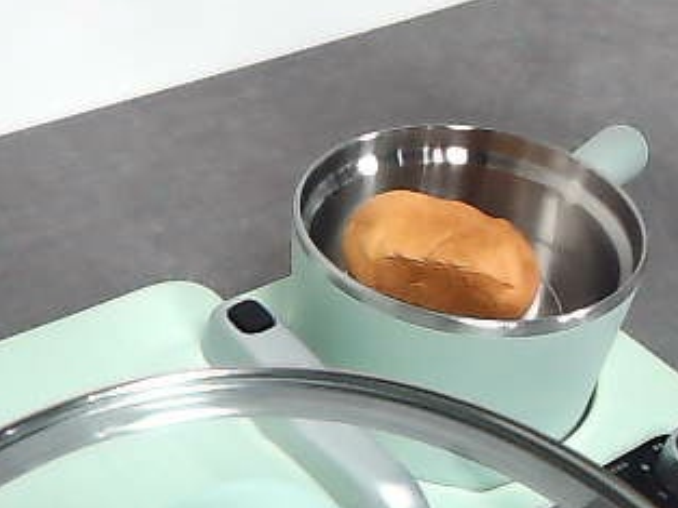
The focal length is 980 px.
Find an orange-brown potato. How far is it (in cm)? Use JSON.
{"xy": [443, 256], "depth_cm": 43.8}
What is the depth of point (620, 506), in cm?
16.6
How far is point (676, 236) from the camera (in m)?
0.676
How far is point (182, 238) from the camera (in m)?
0.660
